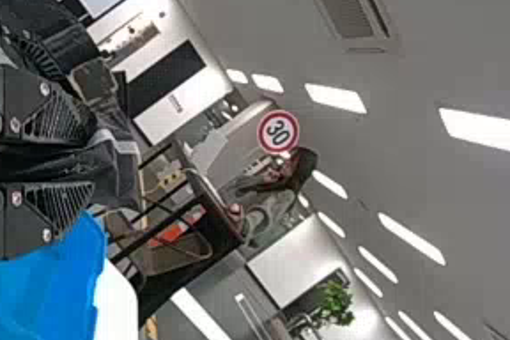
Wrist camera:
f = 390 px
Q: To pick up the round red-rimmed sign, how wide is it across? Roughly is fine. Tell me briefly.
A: Best guess: 0.4 m.
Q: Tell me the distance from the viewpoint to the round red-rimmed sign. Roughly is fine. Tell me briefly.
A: Maybe 3.8 m.
